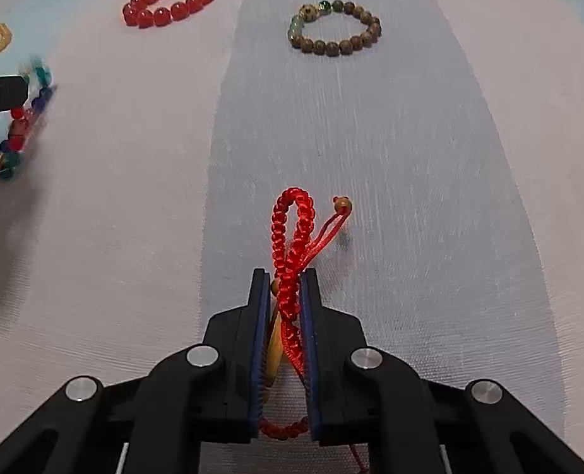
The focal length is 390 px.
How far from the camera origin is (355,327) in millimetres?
93

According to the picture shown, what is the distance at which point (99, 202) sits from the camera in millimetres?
170

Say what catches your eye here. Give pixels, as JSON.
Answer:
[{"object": "red braided cord bracelet", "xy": [294, 230]}]

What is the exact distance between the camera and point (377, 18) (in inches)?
8.69

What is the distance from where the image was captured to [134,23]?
24.5cm

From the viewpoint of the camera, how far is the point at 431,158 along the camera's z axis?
0.173 metres

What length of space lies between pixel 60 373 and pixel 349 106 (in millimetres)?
185

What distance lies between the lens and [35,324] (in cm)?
14.3

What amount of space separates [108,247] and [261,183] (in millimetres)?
75

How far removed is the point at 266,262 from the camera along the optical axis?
153mm

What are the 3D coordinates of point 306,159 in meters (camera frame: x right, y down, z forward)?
(0.007, -0.035, 0.175)

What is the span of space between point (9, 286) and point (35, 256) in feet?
0.067

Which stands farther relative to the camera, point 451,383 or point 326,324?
point 451,383

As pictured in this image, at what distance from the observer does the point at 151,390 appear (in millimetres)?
66

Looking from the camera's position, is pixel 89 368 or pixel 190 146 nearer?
pixel 89 368

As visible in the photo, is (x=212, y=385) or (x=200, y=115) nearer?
(x=212, y=385)

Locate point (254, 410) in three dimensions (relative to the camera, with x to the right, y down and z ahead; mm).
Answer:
(-7, 34, 69)

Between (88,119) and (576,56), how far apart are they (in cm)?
34.0
